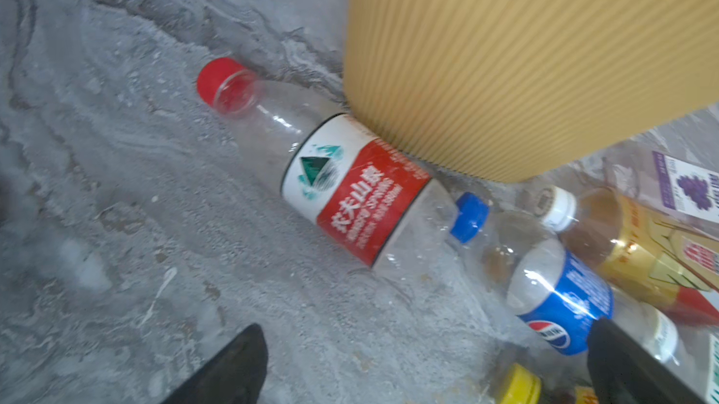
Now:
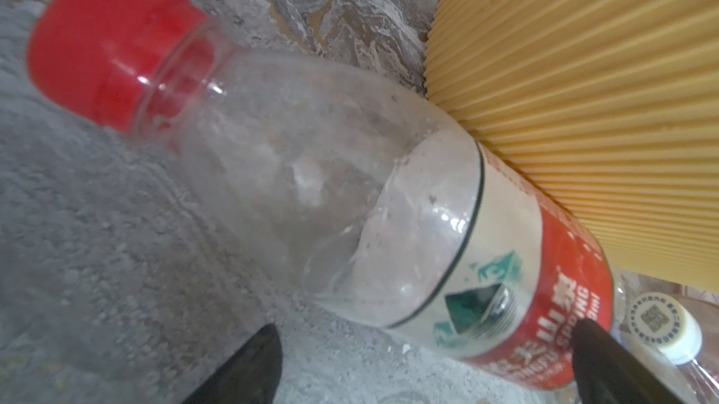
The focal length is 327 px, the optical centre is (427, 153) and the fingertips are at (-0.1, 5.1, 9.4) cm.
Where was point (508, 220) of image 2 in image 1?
[341, 135]
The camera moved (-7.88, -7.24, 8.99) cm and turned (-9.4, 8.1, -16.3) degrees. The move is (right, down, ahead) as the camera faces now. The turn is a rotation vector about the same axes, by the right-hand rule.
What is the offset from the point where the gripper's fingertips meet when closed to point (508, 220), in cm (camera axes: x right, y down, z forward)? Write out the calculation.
In image 1: (341, 135)
Lens distortion: small
With the camera's turn undone = (341, 135) rotated by (9.4, -8.1, 16.3) degrees = (304, 46)
Parallax in x = 304 - 508 = -204 px
Pixels from centre = 304 - 427 = -123 px
Depth = (focal length * move right - pixels from centre * move ahead) / parallax = (327 * (-7.88) - (-123) * 8.99) / (-204) = (-2576.76 - (-1105.77)) / (-204) = -1470.99 / (-204) = 7.2 cm
Right of the camera = (x - centre x) * depth / focal length = (508 - 427) * 7.2 / 327 = 1.8 cm
Down from the camera = (y - centre y) * depth / focal length = (220 - 153) * 7.2 / 327 = 1.5 cm
From the fingertips = (right, down, depth) - fingertips = (1.8, 1.5, 7.2) - (-0.1, 5.1, 9.4) = (1.9, -3.6, -2.2) cm
Between the fingers? no
